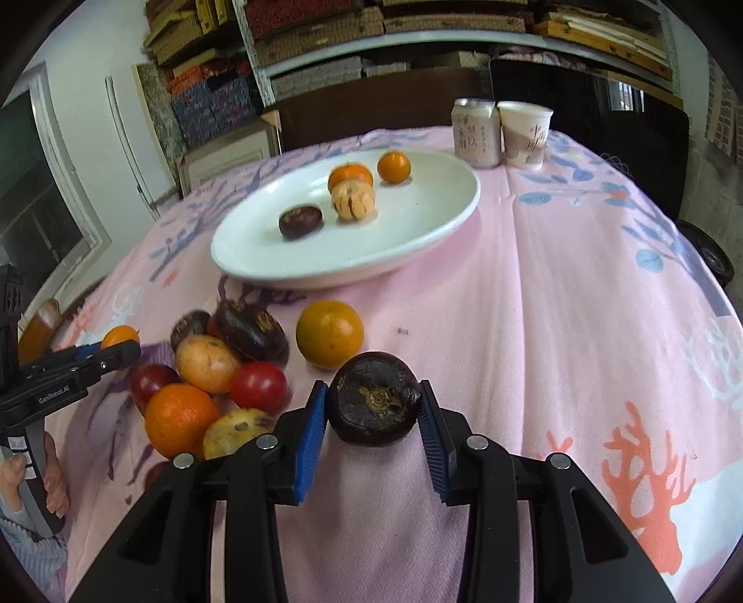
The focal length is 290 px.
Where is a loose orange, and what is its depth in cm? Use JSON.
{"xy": [330, 334], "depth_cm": 14.3}
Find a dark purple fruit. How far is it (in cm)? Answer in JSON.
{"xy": [373, 399], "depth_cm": 10.6}
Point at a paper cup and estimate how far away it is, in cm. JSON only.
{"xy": [524, 135], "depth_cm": 26.0}
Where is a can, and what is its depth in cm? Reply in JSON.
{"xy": [475, 131], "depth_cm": 28.3}
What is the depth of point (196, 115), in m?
1.016
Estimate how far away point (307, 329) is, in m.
0.146
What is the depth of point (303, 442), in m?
0.077
